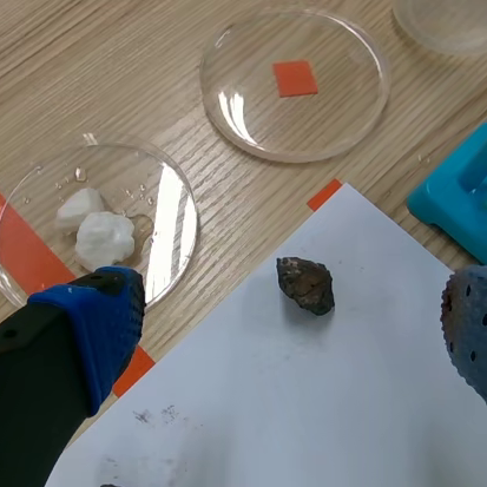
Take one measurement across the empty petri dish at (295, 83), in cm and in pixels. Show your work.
Actual span ≈ 9.4 cm
Edge pixels: (201, 85), (388, 85)
Span in pixels = 388 - 201 = 187 px
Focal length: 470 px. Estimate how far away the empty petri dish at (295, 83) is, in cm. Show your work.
Depth = focal length × actual span / span in pixels = 470 × 9.4 / 187 = 23.6 cm
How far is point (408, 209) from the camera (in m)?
0.210
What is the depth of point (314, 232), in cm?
20.6
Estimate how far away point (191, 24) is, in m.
0.245
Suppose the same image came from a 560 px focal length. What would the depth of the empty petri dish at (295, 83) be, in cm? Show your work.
Depth = focal length × actual span / span in pixels = 560 × 9.4 / 187 = 28.1 cm
